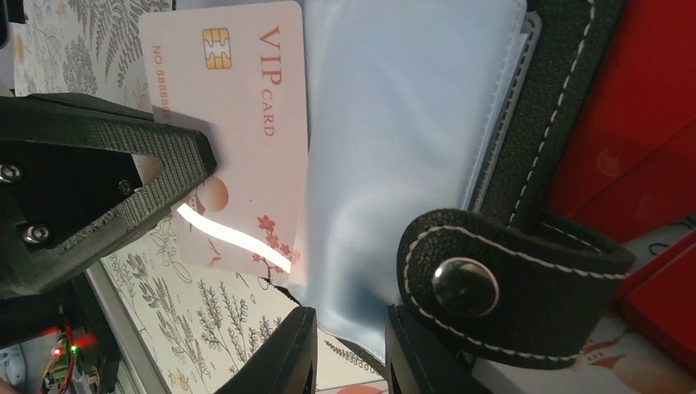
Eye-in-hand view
Let me know whether the bluish sleeve at x=394, y=123 is farther from the camera than 4 centimeters. Return JSON.
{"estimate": true}
Let me know whether the pale pink VIP card at x=246, y=123 is farther from the camera than 20 centimeters. Return JSON.
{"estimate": false}
Let me know whether the snap strap at x=509, y=279 is farther from the camera than 10 centimeters. Return JSON.
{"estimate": false}
Let me know whether the spot at pixel x=299, y=226 is farther from the camera than 5 centimeters. Return JSON.
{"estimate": true}
Let me know whether the spot at pixel x=551, y=160 is farther from the camera than 10 centimeters. Return JSON.
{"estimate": false}
Let me know whether the spot at pixel x=331, y=69 is farther from the camera than 19 centimeters. Return JSON.
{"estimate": false}
The snap strap at x=509, y=279 and the bluish sleeve at x=394, y=123: distance? [centimetres] Return JSON.
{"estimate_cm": 4.5}
Need depth of the spot at pixel x=677, y=240 from the camera. [centimetres] Return JSON.
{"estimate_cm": 6.0}
